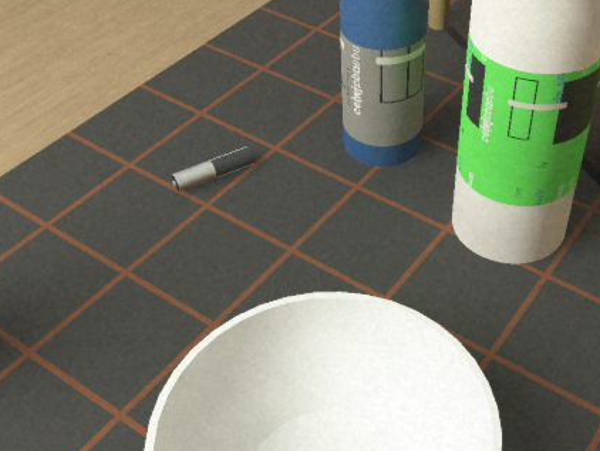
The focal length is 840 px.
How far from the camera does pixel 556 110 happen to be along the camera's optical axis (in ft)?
1.12

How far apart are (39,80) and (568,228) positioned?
141.0 cm

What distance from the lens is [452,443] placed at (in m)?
0.32

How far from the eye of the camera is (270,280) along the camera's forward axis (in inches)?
16.26

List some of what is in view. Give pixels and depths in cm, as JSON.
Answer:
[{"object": "bottle", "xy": [540, 26], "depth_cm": 31.4}, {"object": "battery", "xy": [212, 170], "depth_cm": 46.0}]

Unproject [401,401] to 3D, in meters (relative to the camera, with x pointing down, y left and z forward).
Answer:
(0.073, -0.042, 0.345)

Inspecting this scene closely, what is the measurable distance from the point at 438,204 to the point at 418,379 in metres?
0.13

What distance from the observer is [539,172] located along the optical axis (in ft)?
1.20

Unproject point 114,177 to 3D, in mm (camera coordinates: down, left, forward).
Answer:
(-27, 101, 474)

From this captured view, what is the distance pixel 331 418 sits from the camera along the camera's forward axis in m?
0.35

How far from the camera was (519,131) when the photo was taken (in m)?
0.35

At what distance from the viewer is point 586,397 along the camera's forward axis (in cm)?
35.4

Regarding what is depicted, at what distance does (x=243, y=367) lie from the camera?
1.134 feet
